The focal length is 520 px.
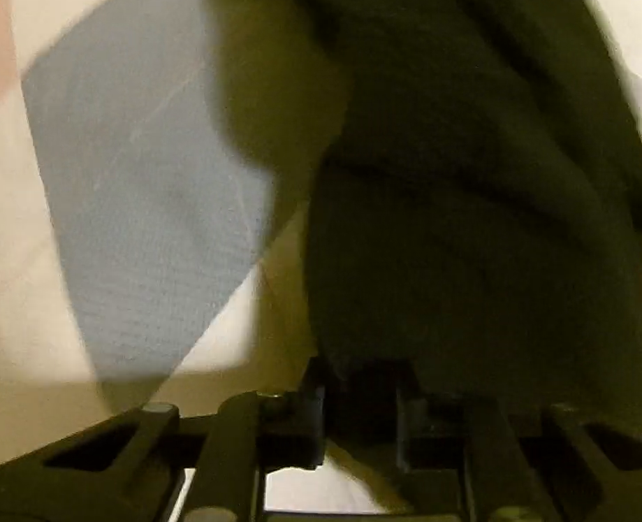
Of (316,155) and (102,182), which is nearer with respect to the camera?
(102,182)

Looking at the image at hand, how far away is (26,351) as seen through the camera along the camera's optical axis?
14.3 cm

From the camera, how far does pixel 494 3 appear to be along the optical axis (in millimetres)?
185

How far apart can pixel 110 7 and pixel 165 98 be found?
0.056 meters

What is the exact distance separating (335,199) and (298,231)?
0.018m

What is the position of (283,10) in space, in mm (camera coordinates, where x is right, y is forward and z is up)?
(-18, 209, 109)

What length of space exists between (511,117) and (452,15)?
0.165 feet

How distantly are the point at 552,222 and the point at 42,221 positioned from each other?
0.581ft

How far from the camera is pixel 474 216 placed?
0.174 meters

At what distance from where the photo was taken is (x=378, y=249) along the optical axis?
6.64 inches

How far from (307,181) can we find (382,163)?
32 mm

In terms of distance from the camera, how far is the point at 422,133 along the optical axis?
169 millimetres

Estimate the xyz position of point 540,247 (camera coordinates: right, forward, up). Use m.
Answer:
(0.078, 0.176, 0.005)

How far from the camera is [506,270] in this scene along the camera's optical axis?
0.173 m

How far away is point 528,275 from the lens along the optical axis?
6.84 inches

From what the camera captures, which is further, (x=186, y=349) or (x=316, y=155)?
(x=316, y=155)

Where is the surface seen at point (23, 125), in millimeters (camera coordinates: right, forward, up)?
(-110, 165, 48)

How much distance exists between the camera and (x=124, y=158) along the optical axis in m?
0.170

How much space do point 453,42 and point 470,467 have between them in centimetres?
15.0

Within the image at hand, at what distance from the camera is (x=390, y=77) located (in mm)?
167
